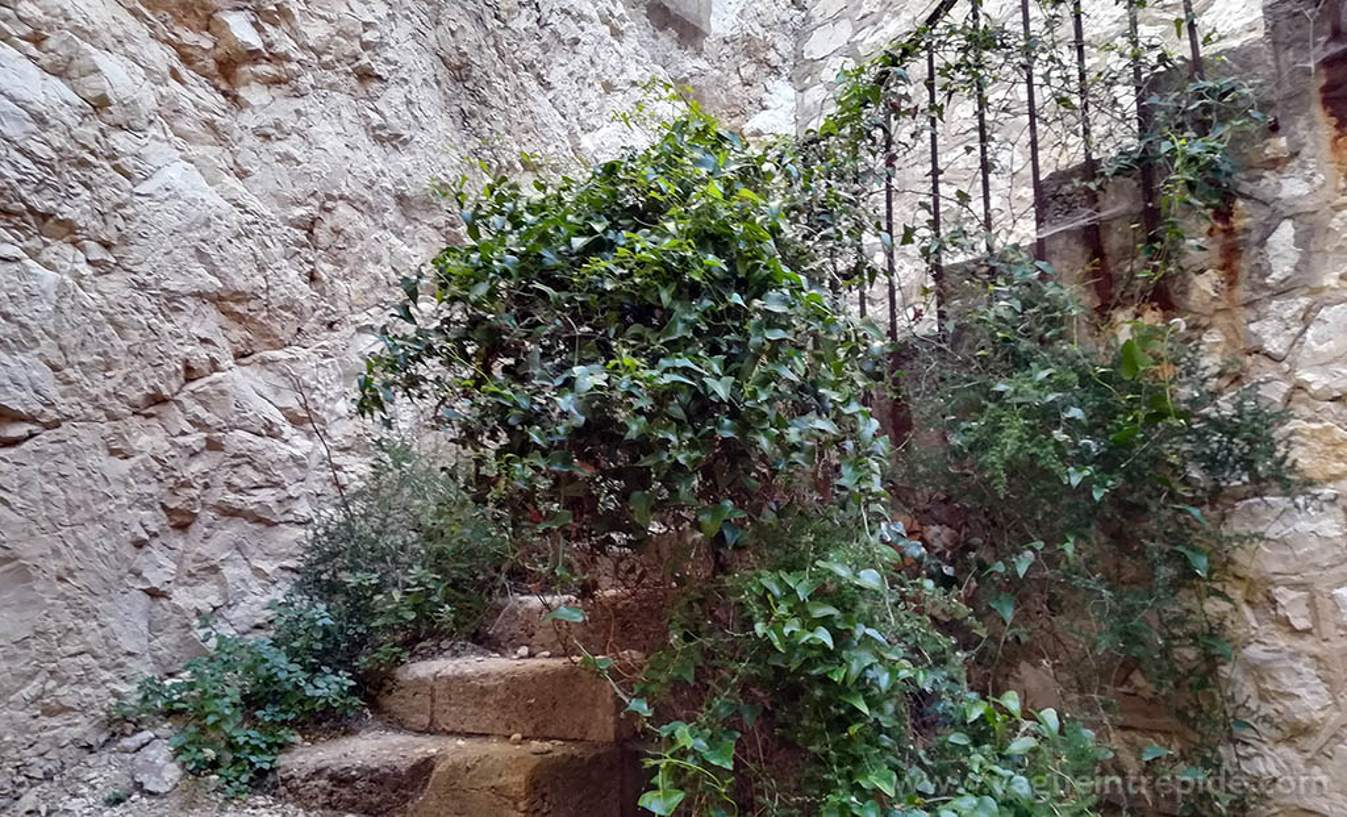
Question: Nearer to camera: the ivy plant at column 642, row 345, or the rusty iron bar at column 935, row 194? Tell me briefly.
Answer: the ivy plant

Question: I need the length of the rusty iron bar at column 935, row 194. Tell me briefly.
Answer: 0.92 m end to end.

Question: For the log: distance between the rusty iron bar at column 935, row 194 and the weathered stone block at column 505, row 699? Tell me briefly.
Answer: 2.04 m

Question: How far does the weathered stone block at column 505, row 699 lie from the point of view of this shot? Tell me briefly.
Answer: Estimated at 2.65 m.

